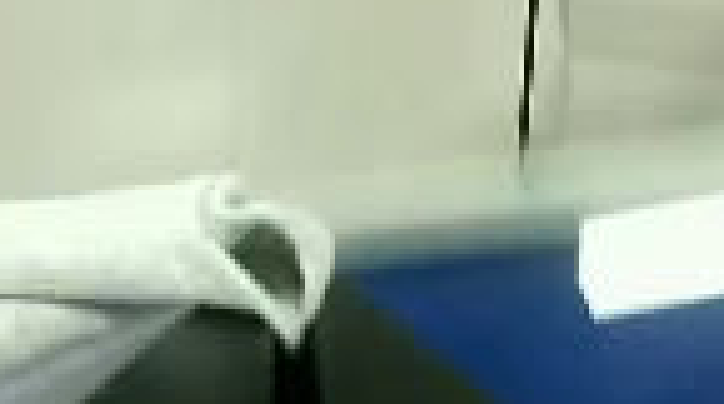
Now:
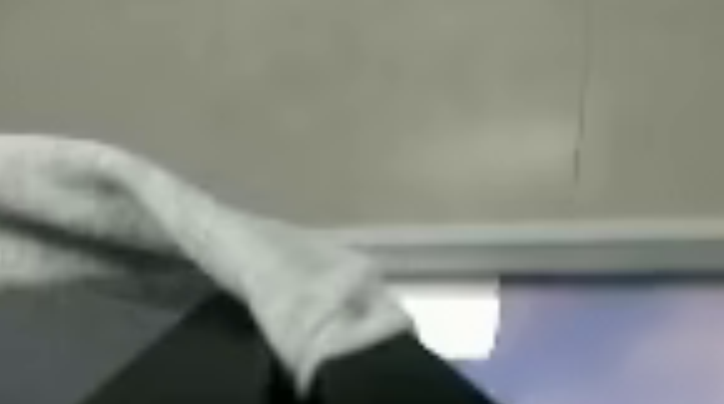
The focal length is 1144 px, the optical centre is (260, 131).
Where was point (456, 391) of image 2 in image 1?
on the gripper
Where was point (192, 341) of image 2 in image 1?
on the gripper
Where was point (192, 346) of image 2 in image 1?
on the gripper
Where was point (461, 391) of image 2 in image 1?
on the gripper
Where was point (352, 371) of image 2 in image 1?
on the gripper
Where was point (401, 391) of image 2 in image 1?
on the gripper
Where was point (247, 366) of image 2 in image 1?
on the gripper
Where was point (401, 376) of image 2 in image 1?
on the gripper
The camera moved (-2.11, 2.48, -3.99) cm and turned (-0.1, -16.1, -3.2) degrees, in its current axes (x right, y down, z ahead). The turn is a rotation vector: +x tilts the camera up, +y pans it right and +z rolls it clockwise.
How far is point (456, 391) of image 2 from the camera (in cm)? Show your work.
Match in image 1: it moves with the camera, so can't triangulate
Estimated depth ~ 11.9 cm
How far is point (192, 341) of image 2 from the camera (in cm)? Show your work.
Match in image 1: it moves with the camera, so can't triangulate
Estimated depth ~ 13.1 cm
